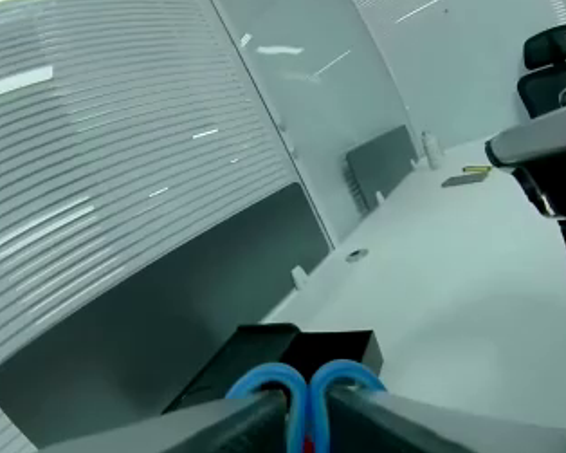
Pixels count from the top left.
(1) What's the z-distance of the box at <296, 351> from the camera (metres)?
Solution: 0.369 m
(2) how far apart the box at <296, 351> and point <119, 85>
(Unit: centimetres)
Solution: 63.1 cm
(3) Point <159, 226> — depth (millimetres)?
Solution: 525 mm
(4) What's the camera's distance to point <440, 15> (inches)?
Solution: 48.4 in
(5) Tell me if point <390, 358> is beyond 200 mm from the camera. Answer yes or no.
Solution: yes
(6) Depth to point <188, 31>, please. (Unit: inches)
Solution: 25.9 in
